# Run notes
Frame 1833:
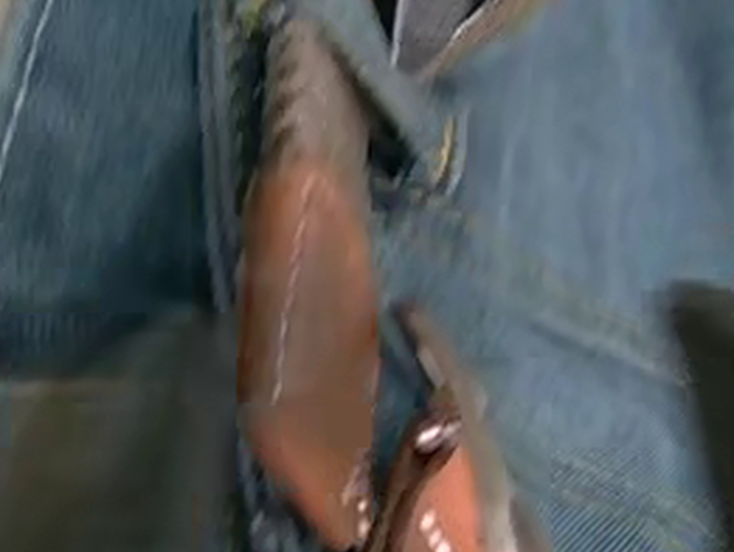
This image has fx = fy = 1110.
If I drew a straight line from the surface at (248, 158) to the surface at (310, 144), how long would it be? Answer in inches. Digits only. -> 0.3
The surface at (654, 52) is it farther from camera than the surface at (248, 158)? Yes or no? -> Yes.
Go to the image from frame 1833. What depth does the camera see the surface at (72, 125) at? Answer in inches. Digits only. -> 4.4
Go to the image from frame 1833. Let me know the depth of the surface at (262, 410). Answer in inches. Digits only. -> 4.1
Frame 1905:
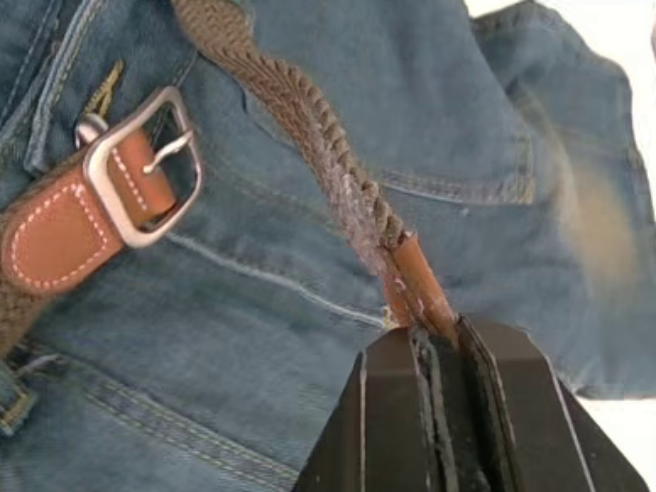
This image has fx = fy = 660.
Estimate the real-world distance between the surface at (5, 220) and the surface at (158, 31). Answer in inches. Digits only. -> 3.6
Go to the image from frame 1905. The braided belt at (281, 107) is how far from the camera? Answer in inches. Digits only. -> 6.0
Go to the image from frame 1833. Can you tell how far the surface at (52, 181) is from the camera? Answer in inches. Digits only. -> 4.3
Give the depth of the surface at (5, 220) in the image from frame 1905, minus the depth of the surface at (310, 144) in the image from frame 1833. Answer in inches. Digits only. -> 2.8
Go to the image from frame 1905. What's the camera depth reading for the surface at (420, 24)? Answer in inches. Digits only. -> 14.9
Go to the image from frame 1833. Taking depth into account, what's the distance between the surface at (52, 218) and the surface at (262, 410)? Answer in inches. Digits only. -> 1.1
